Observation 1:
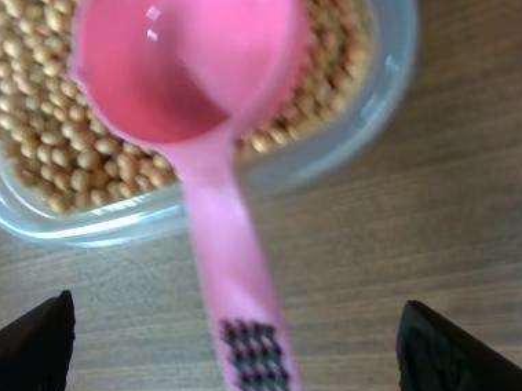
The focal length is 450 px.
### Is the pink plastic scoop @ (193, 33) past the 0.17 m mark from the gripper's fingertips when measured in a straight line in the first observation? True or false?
false

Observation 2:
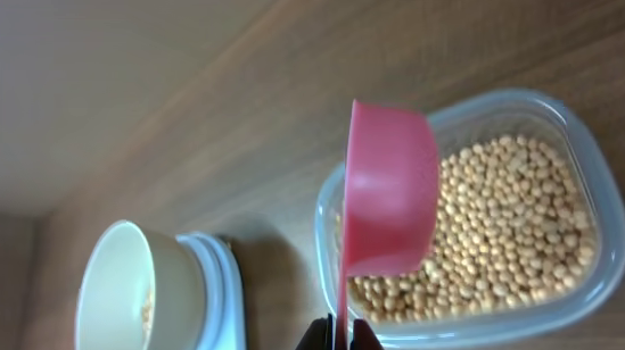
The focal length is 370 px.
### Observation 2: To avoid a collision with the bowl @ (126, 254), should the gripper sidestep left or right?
right

